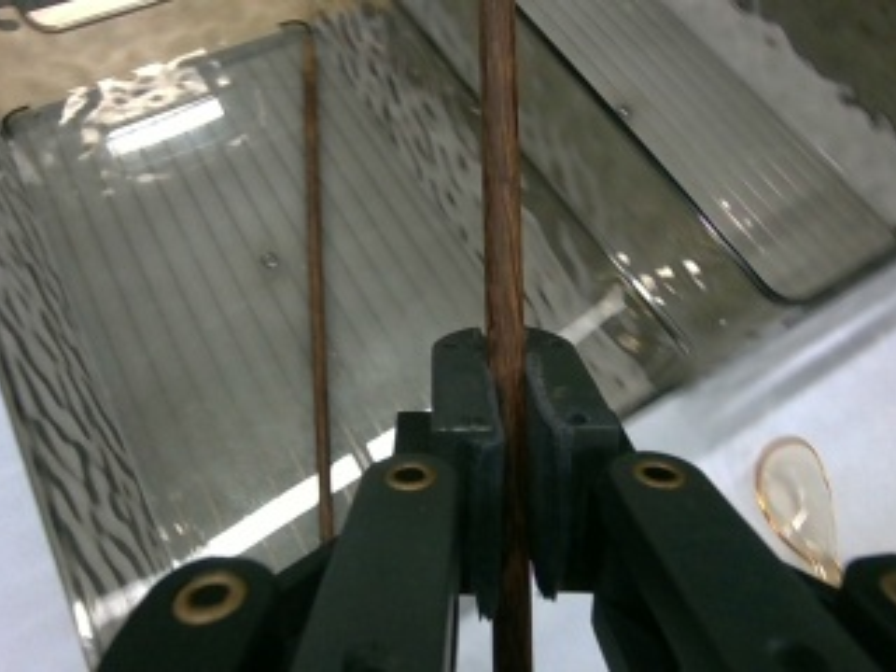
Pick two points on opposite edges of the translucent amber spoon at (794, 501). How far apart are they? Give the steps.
Actual size ~ 4.4 cm
Opposite edges: (784, 437), (804, 559)
Size in pixels = sqrt((804 - 784)**2 + (559 - 437)**2) = 124 px
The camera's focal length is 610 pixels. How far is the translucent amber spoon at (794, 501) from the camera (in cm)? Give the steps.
Depth = focal length * actual size / size in pixels = 610 * 4.4 / 124 = 21.6 cm
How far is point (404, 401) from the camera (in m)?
0.226
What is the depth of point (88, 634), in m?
0.118
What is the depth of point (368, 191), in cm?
26.6
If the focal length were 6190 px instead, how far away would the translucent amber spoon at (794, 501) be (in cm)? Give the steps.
Depth = focal length * actual size / size in pixels = 6190 * 4.4 / 124 = 219.6 cm
